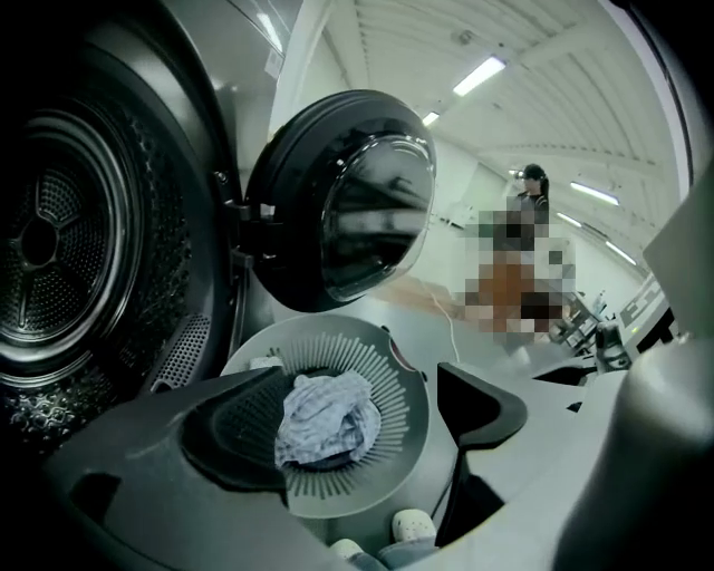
### how far away is the clothes near (x=329, y=419) from the camera in this shot
Report lengths in cm.
29.3cm

### Does this frame include the round grey basket?
yep

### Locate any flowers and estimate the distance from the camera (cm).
I can't tell, because I don't see any flowers.

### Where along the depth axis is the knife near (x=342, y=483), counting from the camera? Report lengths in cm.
I can't answer that: there isn't a knife in the photo.

